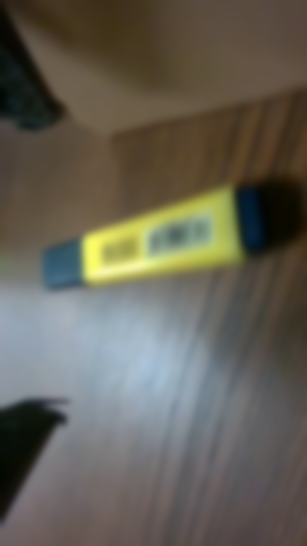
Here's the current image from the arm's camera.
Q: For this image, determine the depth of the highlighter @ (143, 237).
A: 117 mm
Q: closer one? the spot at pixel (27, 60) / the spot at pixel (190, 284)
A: The spot at pixel (27, 60)
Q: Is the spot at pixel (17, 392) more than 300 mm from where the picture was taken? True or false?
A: False
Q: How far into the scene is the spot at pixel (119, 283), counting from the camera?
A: 146 mm
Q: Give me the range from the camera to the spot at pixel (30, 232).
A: 202 mm
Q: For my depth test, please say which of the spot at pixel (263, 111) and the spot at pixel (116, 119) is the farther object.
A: The spot at pixel (116, 119)
